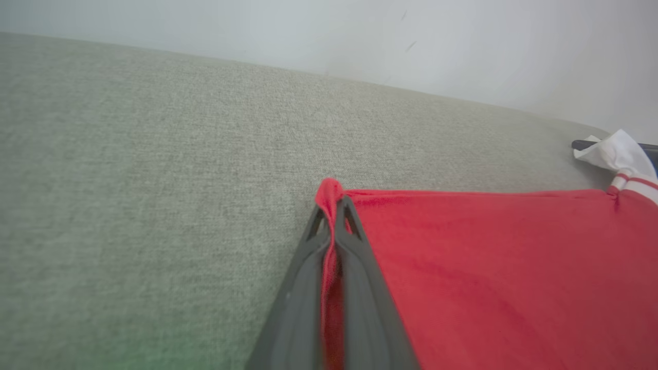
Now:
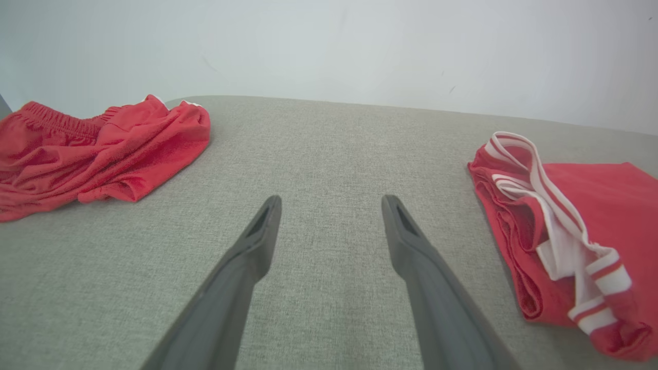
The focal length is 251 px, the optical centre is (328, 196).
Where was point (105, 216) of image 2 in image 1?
out of view
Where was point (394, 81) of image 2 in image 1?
[330, 33]
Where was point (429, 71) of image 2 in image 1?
[385, 25]
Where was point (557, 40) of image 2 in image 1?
[543, 15]
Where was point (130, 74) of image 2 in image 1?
out of view
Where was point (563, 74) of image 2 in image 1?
[532, 62]
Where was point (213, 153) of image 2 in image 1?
out of view
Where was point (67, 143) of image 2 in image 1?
out of view
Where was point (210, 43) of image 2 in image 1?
out of view
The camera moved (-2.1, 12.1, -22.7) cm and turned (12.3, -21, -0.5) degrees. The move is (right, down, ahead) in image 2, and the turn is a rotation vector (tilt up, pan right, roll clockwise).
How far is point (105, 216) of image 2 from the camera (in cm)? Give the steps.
Same point in image 1: out of view, so can't triangulate
Depth by eye ≈ 21.2 cm
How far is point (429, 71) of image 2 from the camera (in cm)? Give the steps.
Same point in image 1: (385, 25)
Lens distortion: small
With the camera's turn undone = (385, 25) rotated by (-12.3, 21, 0.5) degrees = (483, 76)
Disparity in x = 483 - 429 = 54 px
Pixels from centre = 483 - 328 = 155 px
Depth = (focal length * move right - pixels from centre * move ahead) / disparity = (251 * (-2.1) - 155 * (-22.7)) / 54 = (-527.1 - (-3518.5)) / 54 = 2991.4 / 54 = 55.4 cm
